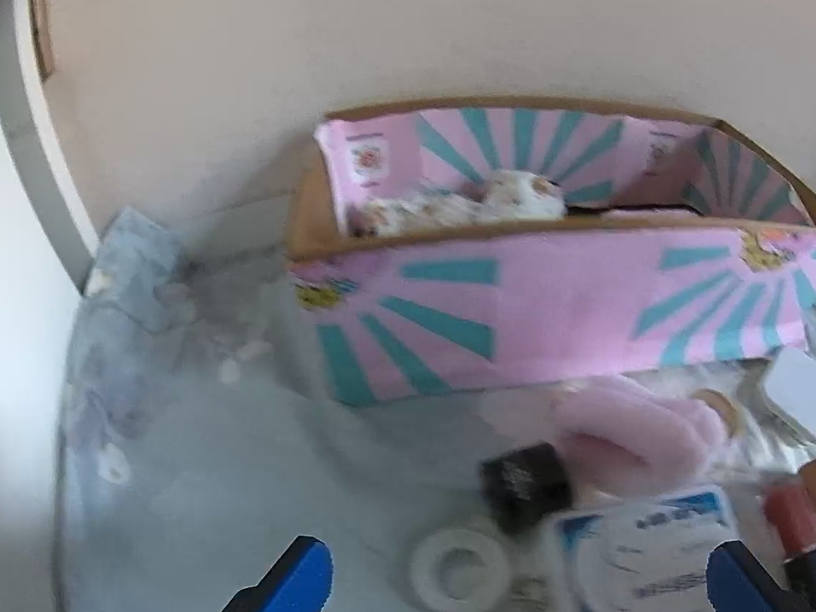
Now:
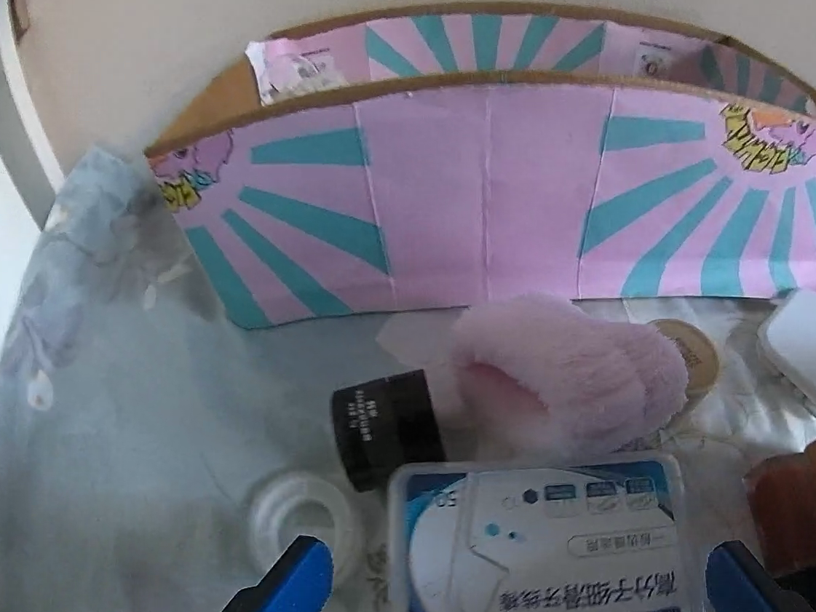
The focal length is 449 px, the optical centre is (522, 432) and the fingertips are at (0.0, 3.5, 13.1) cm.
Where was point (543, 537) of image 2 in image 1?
[654, 549]
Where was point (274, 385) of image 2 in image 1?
[400, 456]
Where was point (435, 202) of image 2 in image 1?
[536, 309]
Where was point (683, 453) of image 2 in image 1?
[720, 482]
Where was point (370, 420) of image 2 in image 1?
[525, 484]
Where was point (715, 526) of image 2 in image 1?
[748, 530]
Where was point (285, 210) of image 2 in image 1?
[419, 315]
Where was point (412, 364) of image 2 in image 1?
[522, 435]
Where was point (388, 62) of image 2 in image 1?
[437, 150]
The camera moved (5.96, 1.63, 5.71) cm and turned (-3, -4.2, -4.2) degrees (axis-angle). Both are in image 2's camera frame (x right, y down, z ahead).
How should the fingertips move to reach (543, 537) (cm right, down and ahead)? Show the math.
Same point in image 1: (654, 549)
Lens distortion: small
With the camera's turn undone = (654, 549) rotated by (3, 4.2, 4.2) degrees = (680, 537)
Parallax in x = 680 - 543 = 137 px
Pixels from centre = 680 - 522 = 158 px
Depth = (focal length × move right - pixels from centre × move ahead) / parallax = (449 × 5.96 - 158 × 5.71) / 137 = (2676.04 - 902.18) / 137 = 1773.86 / 137 = 12.9 cm
Right of the camera = (x - centre x) × depth / focal length = (543 - 522) × 12.9 / 449 = 0.6 cm
Down from the camera = (y - centre y) × depth / focal length = (537 - 432) × 12.9 / 449 = 3.0 cm
From the fingertips = (right, down, depth) - fingertips = (0.6, 3.0, 12.9) - (0.0, 3.5, 13.1) = (0.6, -0.5, -0.2) cm
Between the fingers? yes
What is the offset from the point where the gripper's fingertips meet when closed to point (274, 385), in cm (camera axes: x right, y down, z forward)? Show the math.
Same point in image 1: (400, 456)
Lens distortion: too large to triangulate
Depth by eye ≈ 16.7 cm
Right of the camera ≈ -10.4 cm
Down from the camera ≈ -2.0 cm
From the fingertips = (right, down, depth) - fingertips = (-10.4, -2.0, 16.7) - (0.0, 3.5, 13.1) = (-10.4, -5.5, 3.6) cm
Between the fingers? no
